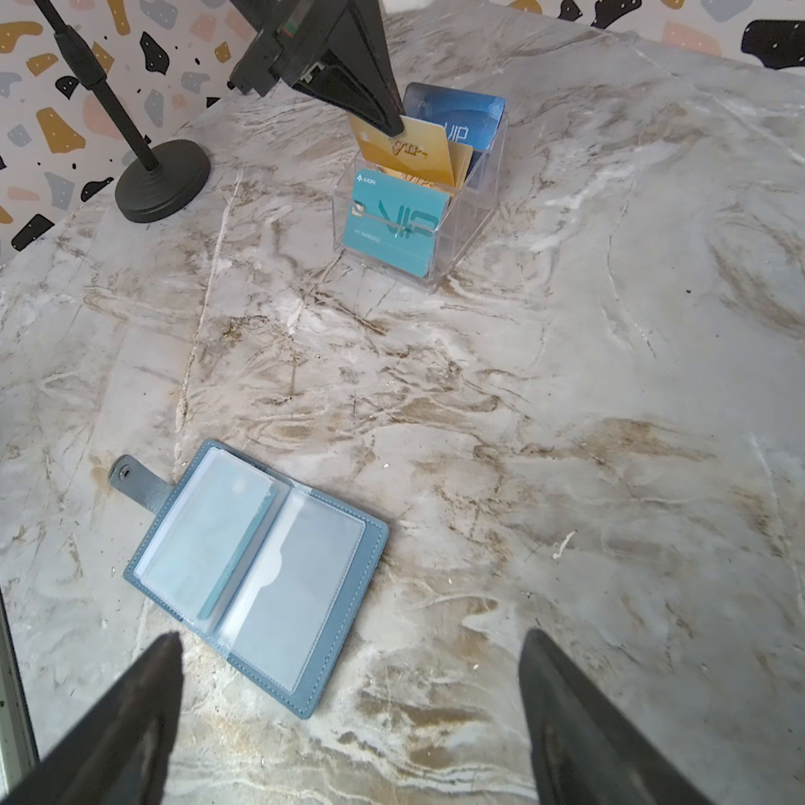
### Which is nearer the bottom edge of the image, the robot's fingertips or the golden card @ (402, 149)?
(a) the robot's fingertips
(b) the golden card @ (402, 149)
(a) the robot's fingertips

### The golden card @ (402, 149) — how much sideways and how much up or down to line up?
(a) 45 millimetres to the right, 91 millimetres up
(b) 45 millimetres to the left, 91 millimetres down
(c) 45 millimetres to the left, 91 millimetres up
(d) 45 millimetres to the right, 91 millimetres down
(a) 45 millimetres to the right, 91 millimetres up

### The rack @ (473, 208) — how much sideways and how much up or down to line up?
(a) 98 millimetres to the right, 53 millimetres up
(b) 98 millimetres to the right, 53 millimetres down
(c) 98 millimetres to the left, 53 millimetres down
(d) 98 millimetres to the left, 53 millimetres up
(a) 98 millimetres to the right, 53 millimetres up

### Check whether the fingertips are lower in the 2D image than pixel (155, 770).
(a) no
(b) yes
(a) no

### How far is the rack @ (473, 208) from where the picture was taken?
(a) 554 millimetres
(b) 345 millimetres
(b) 345 millimetres

